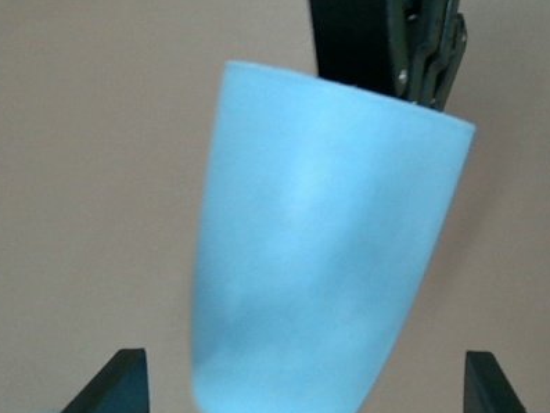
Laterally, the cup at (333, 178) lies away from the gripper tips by eight millimetres right.
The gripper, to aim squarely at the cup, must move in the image up.
